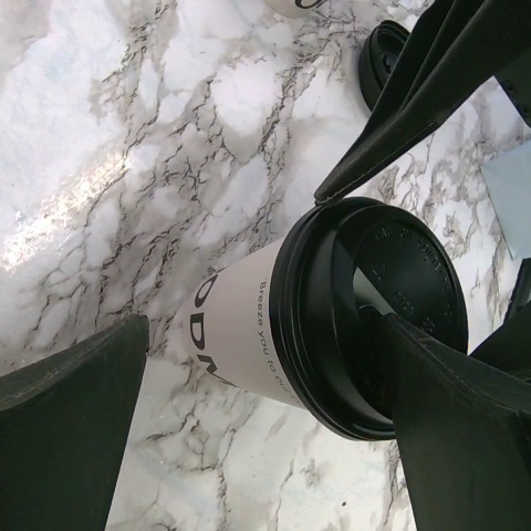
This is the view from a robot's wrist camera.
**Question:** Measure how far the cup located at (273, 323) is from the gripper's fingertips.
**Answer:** Distance from the claw tips to the cup located at (273, 323) is estimated at 9 millimetres.

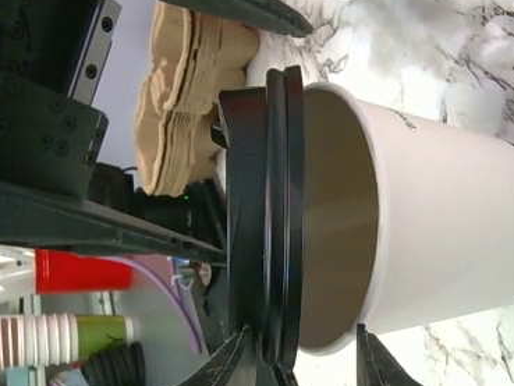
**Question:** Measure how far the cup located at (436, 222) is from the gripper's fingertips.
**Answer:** Distance from the claw tips to the cup located at (436, 222) is estimated at 52 millimetres.

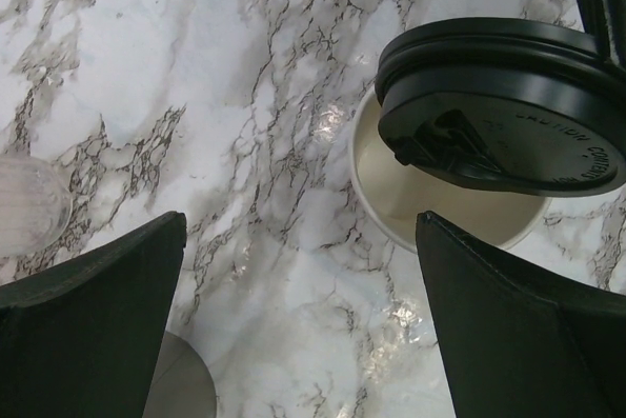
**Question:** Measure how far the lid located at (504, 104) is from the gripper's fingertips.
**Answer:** Distance from the claw tips to the lid located at (504, 104) is estimated at 78 millimetres.

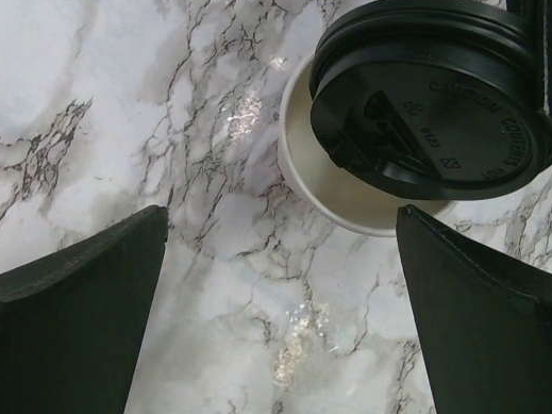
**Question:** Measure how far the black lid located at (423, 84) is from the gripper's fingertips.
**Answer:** Distance from the claw tips to the black lid located at (423, 84) is estimated at 67 millimetres.

